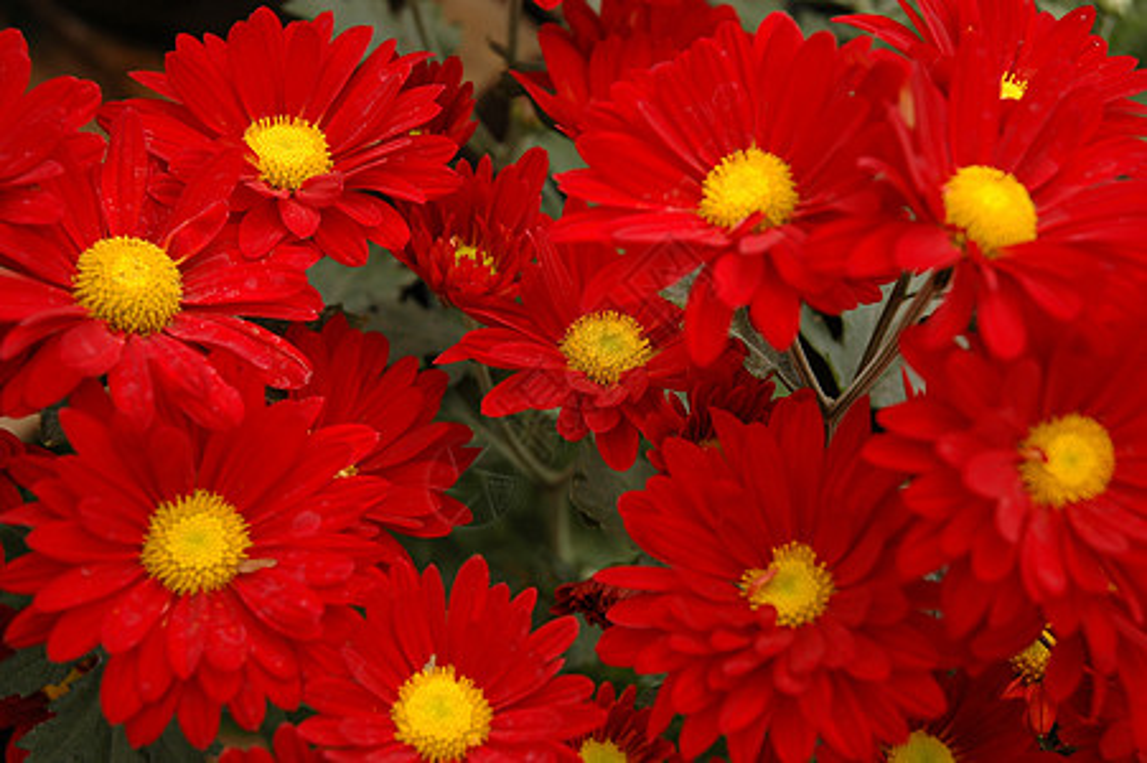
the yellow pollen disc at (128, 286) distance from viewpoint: 13.5 inches
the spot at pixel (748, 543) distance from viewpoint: 13.7 inches
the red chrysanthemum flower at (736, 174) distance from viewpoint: 13.3 inches
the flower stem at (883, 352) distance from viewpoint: 14.0 inches
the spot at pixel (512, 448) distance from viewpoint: 18.6 inches
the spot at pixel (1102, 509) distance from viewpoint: 12.4 inches
